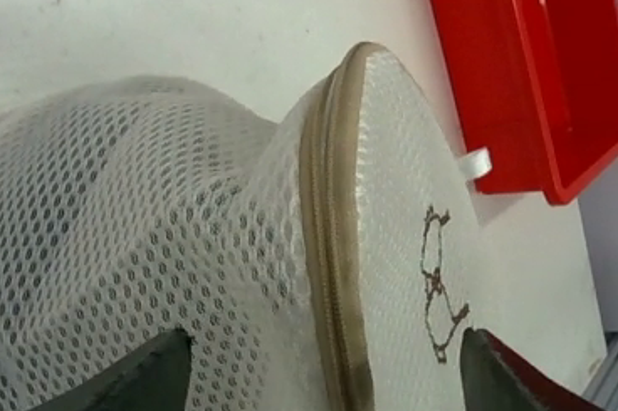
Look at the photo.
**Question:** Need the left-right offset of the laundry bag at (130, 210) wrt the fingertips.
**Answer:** Left 59 mm.

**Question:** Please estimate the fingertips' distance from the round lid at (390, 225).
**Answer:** About 40 mm.

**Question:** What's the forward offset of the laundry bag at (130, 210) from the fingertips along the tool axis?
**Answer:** About 45 mm.

